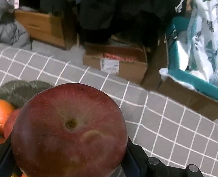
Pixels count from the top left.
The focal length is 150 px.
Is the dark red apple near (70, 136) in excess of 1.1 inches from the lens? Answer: Yep.
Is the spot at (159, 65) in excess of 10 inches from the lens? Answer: Yep.
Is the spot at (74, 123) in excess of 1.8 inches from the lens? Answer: Yep.
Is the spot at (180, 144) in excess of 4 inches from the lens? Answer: Yep.
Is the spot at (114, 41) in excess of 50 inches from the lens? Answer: Nope.
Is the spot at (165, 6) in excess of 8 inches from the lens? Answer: Yep.
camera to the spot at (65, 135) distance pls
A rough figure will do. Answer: 3 inches.
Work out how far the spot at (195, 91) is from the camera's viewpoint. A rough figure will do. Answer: 15 inches.
